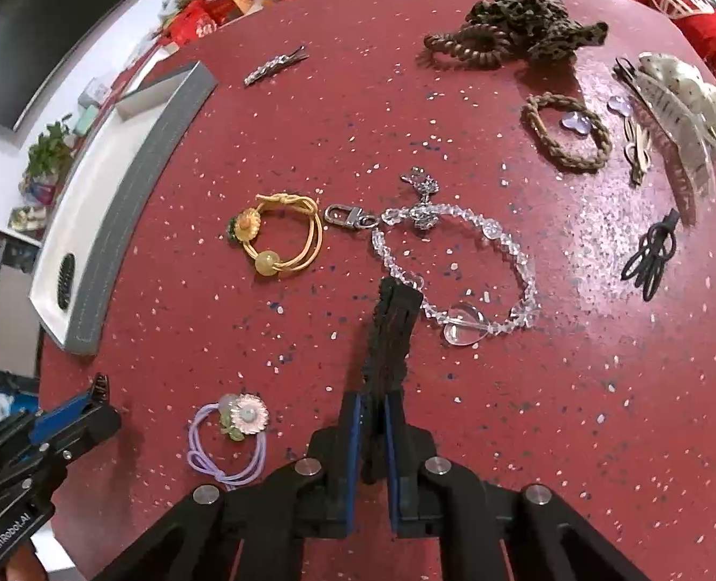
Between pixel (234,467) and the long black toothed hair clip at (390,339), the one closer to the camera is the long black toothed hair clip at (390,339).
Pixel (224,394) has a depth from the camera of 165 millimeters.
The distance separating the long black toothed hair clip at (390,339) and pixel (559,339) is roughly 75 millimeters.
